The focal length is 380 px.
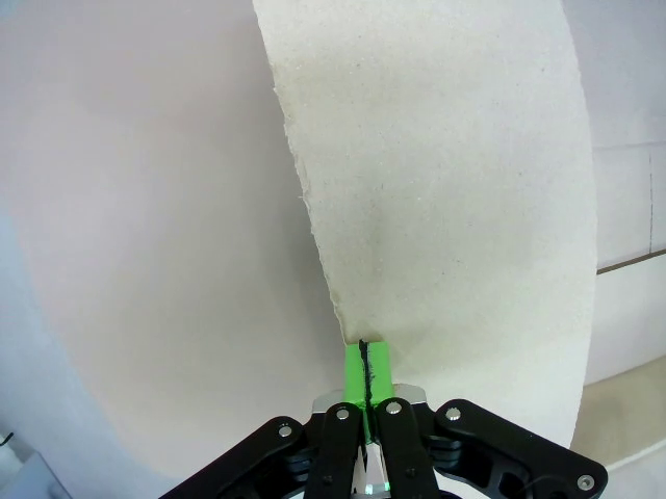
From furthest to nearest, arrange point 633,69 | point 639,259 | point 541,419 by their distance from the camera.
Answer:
point 639,259
point 633,69
point 541,419

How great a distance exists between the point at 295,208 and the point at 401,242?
142mm

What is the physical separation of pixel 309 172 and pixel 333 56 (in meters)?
0.040

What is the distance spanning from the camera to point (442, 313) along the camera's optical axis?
140mm

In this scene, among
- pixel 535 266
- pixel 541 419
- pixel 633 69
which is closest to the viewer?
pixel 535 266

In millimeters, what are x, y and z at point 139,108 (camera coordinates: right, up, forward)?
(-147, 112, 249)

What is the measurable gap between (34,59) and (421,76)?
0.357m

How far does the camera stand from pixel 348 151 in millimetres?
124

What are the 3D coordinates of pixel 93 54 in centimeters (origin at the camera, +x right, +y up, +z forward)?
(-19.6, 16.5, 23.5)

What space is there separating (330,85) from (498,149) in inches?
2.40

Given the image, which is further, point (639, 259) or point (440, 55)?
point (639, 259)

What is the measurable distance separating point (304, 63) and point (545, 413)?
0.185m

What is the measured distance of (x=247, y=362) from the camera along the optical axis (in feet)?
1.040

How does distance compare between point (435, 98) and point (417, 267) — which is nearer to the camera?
point (435, 98)

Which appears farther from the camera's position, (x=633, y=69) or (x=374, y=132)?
(x=633, y=69)

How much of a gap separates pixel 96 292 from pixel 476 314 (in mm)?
335

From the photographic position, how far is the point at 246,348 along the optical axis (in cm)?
31.1

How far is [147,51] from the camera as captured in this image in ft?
0.761

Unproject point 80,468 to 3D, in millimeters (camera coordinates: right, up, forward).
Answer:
(-432, -368, 471)

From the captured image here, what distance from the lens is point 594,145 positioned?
0.217 meters

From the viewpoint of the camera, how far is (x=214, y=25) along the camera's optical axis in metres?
0.222

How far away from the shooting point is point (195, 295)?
29.9 centimetres

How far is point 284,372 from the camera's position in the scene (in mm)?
316
